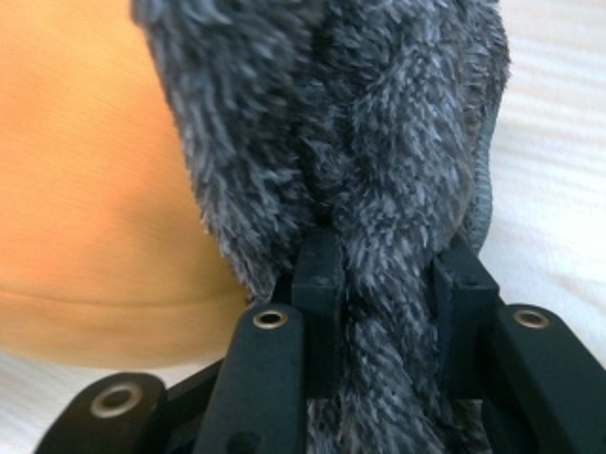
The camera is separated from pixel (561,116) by 172 millimetres.
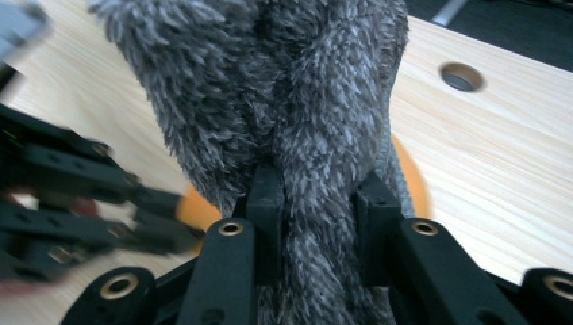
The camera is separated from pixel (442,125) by 288 millimetres.
